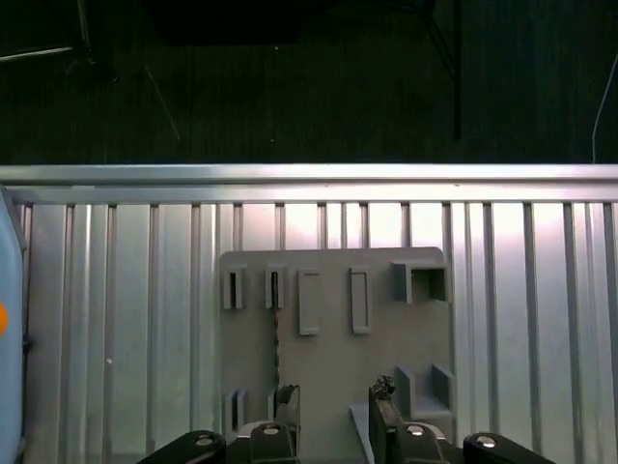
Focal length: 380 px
Give me the direct distance from the grey holder tray @ (334, 363) to the surface at (160, 147). I need it in centimeters.
about 101.8 cm
closest to cam between the surface at (481, 150) and the grey holder tray @ (334, 363)?
the grey holder tray @ (334, 363)
Depth-wise, which is further back, the surface at (512, 304) or the surface at (160, 147)?
the surface at (160, 147)
Measure the straight-line distance from the surface at (44, 148) to the surface at (202, 395). I need it in centimeters.
about 115.4 cm
